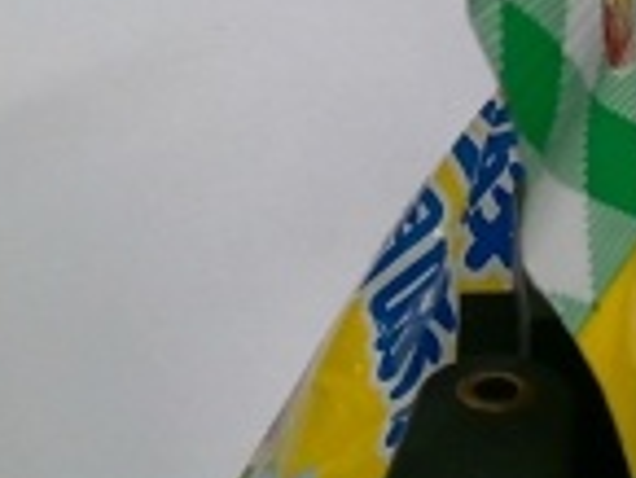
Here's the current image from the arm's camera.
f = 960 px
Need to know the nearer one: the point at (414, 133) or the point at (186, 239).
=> The point at (186, 239)
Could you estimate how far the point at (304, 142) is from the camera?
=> 394 mm
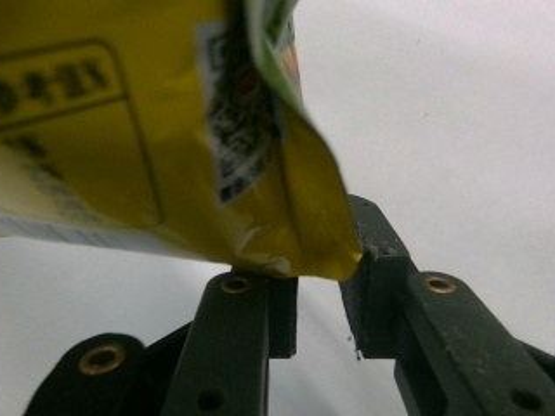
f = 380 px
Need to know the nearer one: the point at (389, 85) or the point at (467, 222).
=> The point at (467, 222)
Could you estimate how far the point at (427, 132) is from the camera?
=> 187 mm
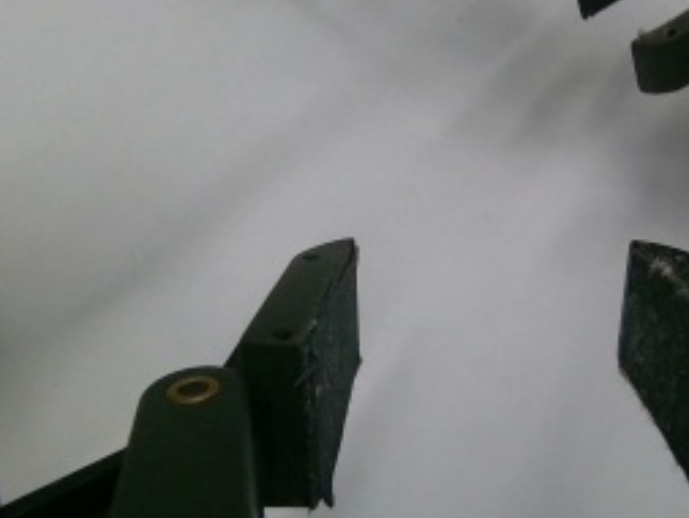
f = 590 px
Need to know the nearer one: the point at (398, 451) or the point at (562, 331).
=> The point at (398, 451)
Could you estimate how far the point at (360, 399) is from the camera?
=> 169 mm
